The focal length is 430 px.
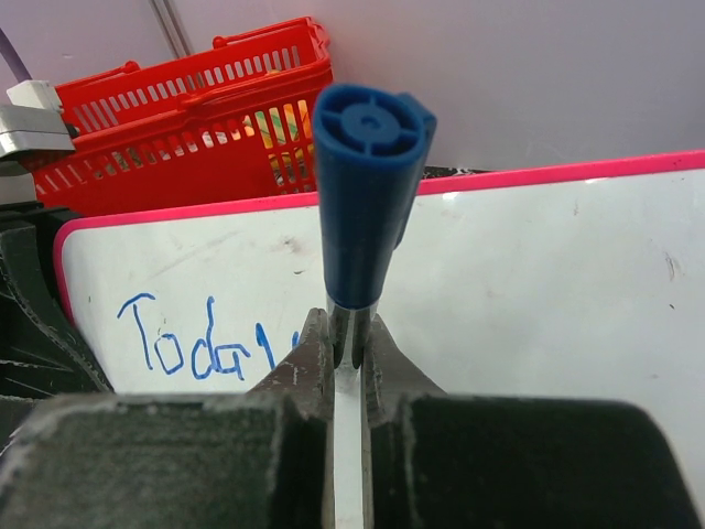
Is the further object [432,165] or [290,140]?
[432,165]

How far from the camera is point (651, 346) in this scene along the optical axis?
0.490 feet

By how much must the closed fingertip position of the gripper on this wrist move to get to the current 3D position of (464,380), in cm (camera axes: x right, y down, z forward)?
(4.6, 2.6, 2.7)

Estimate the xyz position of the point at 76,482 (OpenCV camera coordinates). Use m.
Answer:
(-0.020, 0.015, 0.030)

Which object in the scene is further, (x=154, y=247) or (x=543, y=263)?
(x=154, y=247)

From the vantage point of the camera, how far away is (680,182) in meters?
0.138

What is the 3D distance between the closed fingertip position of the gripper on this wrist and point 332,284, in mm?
71

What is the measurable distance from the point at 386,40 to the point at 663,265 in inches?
23.01

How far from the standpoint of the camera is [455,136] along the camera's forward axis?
0.664m

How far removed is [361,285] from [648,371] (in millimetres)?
132

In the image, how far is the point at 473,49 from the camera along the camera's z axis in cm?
56.9

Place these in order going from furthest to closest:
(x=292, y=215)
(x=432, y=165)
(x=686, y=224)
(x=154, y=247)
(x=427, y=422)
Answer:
(x=432, y=165), (x=154, y=247), (x=292, y=215), (x=686, y=224), (x=427, y=422)

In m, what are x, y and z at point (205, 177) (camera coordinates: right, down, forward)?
(-0.172, -0.103, 0.487)

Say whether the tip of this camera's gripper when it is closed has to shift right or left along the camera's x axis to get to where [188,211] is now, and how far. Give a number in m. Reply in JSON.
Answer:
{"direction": "left", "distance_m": 0.080}

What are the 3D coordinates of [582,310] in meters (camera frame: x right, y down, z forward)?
(0.082, 0.015, 0.156)

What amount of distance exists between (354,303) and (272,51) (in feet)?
2.282

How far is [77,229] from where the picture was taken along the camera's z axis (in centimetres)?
24.3

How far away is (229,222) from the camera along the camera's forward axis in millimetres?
200

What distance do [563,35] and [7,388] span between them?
2.042ft

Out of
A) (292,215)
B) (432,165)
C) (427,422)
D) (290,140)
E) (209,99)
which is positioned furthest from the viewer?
(432,165)

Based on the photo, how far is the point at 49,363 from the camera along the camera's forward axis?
0.244 metres

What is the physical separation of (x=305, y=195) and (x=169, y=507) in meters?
0.164

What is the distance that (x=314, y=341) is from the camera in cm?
11.6

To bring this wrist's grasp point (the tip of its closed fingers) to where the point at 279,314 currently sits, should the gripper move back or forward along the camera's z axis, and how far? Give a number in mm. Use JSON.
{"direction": "forward", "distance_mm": 49}

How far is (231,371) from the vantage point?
0.215 metres

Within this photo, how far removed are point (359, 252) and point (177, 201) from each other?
1.612 feet

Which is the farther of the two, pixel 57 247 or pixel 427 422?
pixel 57 247
